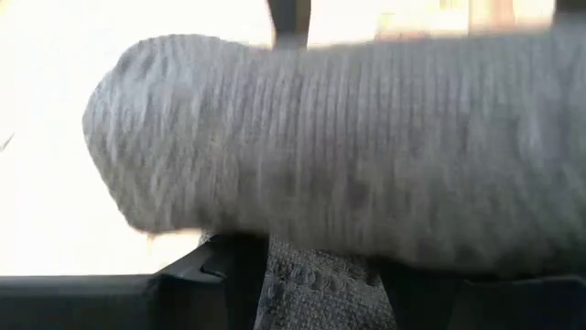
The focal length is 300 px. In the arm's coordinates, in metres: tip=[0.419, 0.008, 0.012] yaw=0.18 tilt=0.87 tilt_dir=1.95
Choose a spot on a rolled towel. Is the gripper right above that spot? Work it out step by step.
Rolled towel: at (366, 157)
Going straight down, the gripper lands at: (322, 219)
Error right in the image ≈ 0.017 m
Error up in the image ≈ -0.006 m (as if seen from straight overhead; perspective puts the point's pixel above the landing spot)
Image right, in the arm's axes = (cos(yaw), sin(yaw)) = (cos(0.18), sin(0.18)) = (0.984, 0.179)
Image up, in the arm's axes = (-sin(yaw), cos(yaw)) = (-0.179, 0.984)
Move = error right × image right + error up × image up = 0.017 × (0.984, 0.179) + (-0.006) × (-0.179, 0.984) = (0.018, -0.003) m
New position = tip + move = (0.419, 0.008) + (0.018, -0.003) = (0.437, 0.005) m
Distance to move = √(0.018² + (-0.003)²) = 0.018 m
Lined up (within 0.02 m)? 0.018 < 0.02, so yes
